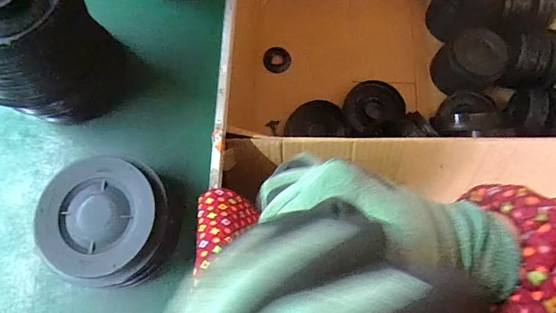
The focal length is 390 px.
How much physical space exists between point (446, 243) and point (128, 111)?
1.216ft

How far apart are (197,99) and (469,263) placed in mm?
339

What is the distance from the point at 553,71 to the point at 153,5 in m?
0.72

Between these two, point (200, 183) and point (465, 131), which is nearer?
point (200, 183)

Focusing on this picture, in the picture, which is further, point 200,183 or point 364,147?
point 364,147

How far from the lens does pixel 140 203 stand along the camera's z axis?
0.36m

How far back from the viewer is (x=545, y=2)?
0.76 meters

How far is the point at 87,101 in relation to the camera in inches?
17.31

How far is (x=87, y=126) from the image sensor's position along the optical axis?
0.45 m

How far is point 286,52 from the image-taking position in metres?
0.88

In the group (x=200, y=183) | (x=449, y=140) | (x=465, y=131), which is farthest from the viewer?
(x=465, y=131)

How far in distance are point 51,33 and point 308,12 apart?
25.32 inches

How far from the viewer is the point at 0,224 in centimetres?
42.2

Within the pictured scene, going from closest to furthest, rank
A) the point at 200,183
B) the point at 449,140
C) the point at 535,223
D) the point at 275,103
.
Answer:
the point at 535,223
the point at 200,183
the point at 449,140
the point at 275,103

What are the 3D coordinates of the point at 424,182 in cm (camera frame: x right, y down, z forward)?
(19.2, 3.4, 51.4)

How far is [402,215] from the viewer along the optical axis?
0.20m

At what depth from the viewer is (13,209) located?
425mm

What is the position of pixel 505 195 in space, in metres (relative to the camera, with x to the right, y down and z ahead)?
(0.135, 0.023, 0.233)

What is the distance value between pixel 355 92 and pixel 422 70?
179 mm

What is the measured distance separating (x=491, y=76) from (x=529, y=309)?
72.4 cm

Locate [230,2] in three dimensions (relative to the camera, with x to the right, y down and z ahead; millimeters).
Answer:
(-58, -188, 478)

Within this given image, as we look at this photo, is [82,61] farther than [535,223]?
Yes

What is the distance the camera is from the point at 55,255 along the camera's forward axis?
1.157 feet
